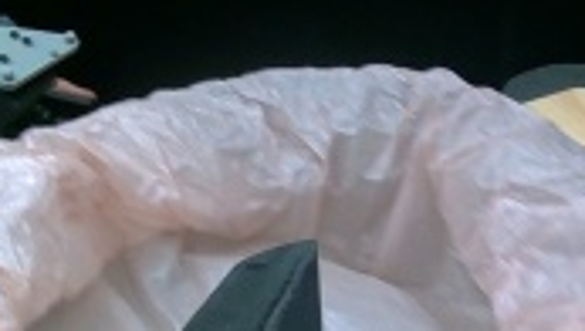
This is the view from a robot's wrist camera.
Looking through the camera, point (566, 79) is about 176.2 cm away.
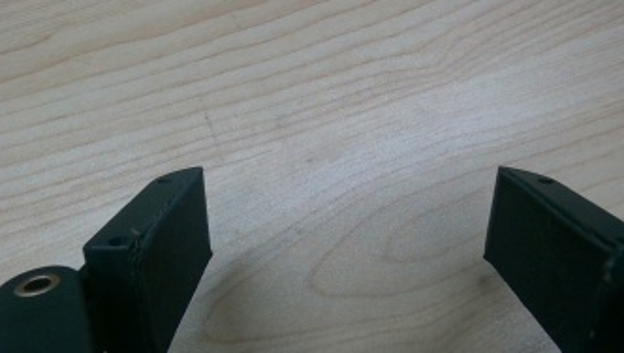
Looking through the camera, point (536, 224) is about 7.7 cm away.
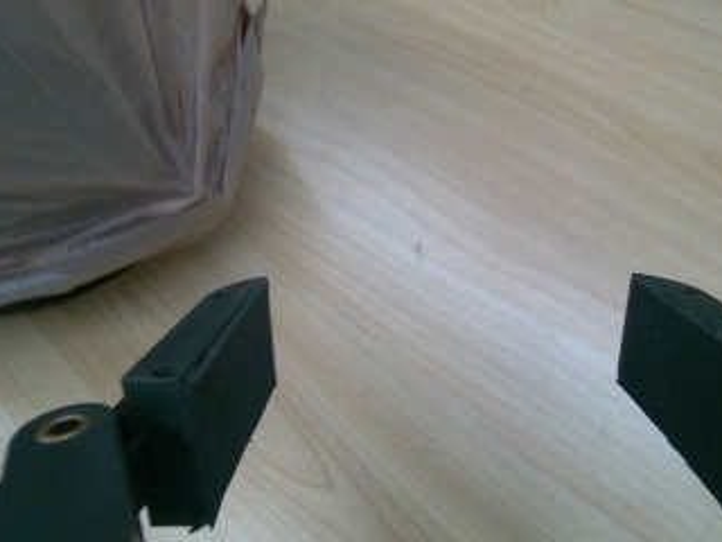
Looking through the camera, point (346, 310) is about 22.1 cm away.
